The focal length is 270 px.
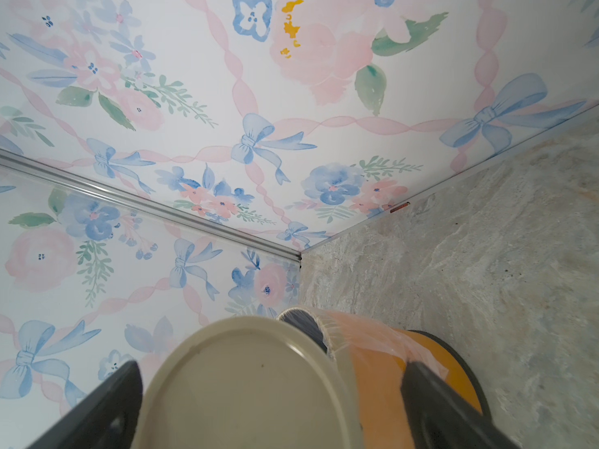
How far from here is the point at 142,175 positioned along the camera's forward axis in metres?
0.687

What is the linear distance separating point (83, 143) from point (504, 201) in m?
0.859

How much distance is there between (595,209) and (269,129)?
0.486 metres

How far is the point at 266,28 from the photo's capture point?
375 mm

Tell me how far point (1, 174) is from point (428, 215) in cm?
102.3

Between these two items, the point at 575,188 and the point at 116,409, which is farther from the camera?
the point at 575,188

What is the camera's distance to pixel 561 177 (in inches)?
16.52

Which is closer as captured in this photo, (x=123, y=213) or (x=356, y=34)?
(x=356, y=34)

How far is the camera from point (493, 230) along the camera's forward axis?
474 millimetres

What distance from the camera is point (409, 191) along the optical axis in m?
0.645

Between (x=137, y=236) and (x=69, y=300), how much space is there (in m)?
0.213

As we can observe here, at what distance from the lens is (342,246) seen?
0.805 meters

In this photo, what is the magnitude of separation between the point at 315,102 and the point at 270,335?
43.5 centimetres

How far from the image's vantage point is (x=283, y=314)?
1.461ft

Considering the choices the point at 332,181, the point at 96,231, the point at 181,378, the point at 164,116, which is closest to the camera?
the point at 181,378

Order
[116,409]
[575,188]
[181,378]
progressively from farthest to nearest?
[575,188]
[181,378]
[116,409]

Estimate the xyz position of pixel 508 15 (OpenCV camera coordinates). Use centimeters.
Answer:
(25.0, -23.6, 34.8)

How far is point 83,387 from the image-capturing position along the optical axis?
58.6 centimetres

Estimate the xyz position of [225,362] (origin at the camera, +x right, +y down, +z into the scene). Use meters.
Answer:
(-0.028, 0.048, 0.101)

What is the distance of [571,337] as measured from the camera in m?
0.363

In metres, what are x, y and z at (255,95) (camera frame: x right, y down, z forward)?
(-0.079, -0.209, 0.466)

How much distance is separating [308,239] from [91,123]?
2.130ft

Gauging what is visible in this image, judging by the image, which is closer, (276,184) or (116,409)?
(116,409)
